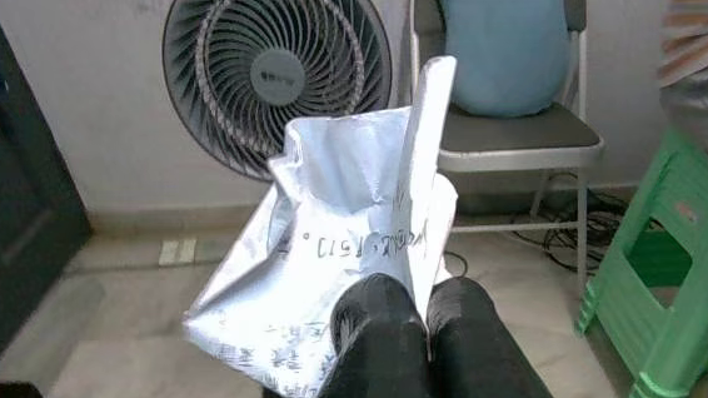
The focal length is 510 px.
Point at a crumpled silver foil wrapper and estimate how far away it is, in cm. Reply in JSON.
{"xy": [343, 268], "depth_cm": 12.9}
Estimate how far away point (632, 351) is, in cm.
94.1
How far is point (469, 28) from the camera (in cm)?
112.0
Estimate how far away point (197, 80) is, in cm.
57.9
